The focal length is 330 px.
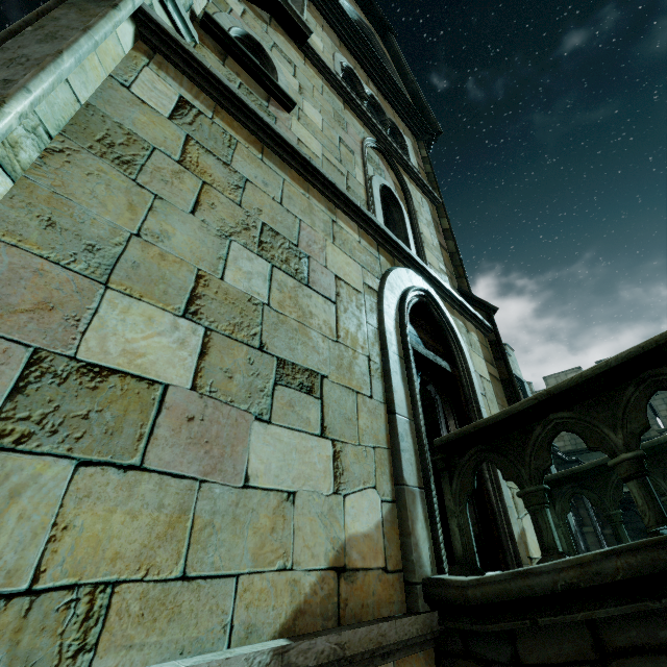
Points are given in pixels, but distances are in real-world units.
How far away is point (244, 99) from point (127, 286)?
2.73 meters

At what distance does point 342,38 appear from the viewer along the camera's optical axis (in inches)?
375

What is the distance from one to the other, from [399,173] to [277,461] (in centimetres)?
805

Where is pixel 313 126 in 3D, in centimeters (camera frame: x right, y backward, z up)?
(-34, -559, 347)

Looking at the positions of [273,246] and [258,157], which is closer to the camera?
[273,246]

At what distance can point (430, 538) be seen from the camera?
2984 mm

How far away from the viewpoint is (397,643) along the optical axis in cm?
226

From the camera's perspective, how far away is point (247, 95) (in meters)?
4.41

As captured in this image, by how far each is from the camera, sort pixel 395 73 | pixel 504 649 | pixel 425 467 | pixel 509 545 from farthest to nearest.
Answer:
pixel 395 73, pixel 509 545, pixel 425 467, pixel 504 649

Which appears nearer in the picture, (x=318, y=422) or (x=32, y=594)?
(x=32, y=594)

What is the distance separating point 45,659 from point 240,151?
3.73m

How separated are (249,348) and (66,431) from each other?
1.17 metres

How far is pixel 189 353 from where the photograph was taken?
2.10 m

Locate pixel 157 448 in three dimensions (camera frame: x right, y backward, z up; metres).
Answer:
(-0.93, -1.76, -0.61)

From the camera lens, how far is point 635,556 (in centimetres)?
191

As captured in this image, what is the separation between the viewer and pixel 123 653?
1363mm

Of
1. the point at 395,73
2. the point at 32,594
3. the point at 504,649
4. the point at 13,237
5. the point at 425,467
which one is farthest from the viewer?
the point at 395,73

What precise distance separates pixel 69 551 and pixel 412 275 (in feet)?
16.3

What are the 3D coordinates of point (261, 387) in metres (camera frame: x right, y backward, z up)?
(-0.52, -2.39, -0.39)

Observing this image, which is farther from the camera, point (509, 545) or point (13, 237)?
point (509, 545)

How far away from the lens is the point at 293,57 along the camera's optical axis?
6.22 meters

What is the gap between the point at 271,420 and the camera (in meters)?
2.34

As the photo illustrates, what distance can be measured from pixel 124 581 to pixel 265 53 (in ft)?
22.0
